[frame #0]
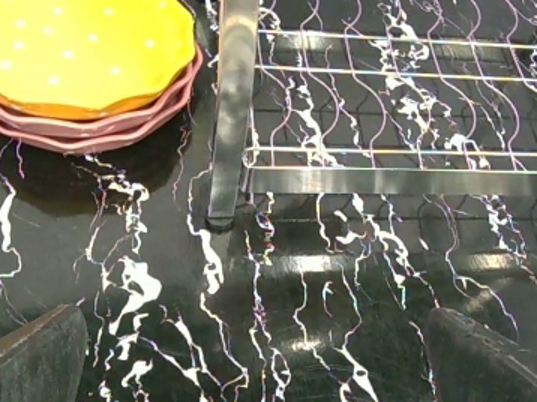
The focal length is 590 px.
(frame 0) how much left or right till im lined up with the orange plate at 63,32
Left by 161 mm.
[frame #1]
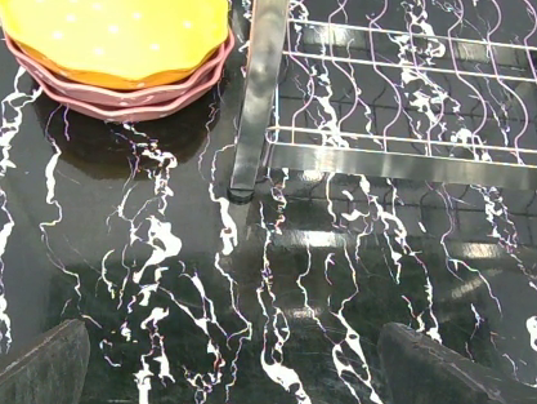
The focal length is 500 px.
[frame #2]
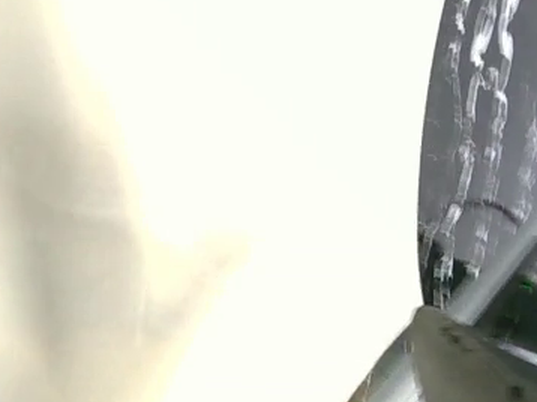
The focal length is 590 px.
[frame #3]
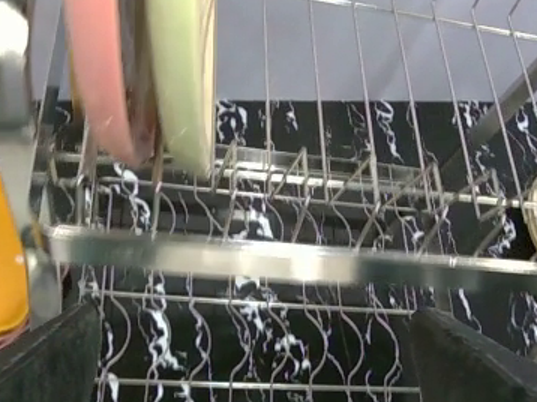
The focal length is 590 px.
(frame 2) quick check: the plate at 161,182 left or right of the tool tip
Left.
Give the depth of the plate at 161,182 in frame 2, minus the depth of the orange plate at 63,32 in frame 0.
-301 mm.
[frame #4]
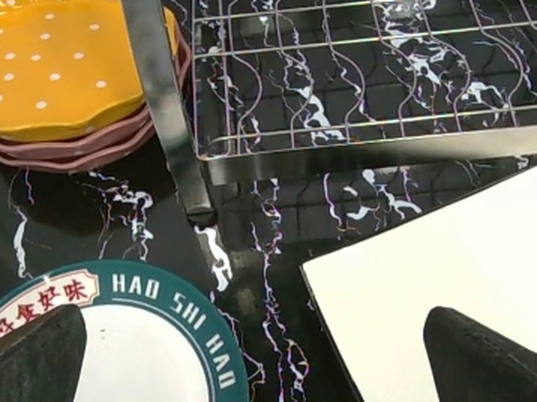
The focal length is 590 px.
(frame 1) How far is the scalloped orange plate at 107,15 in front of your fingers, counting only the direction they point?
Roughly 363 mm.
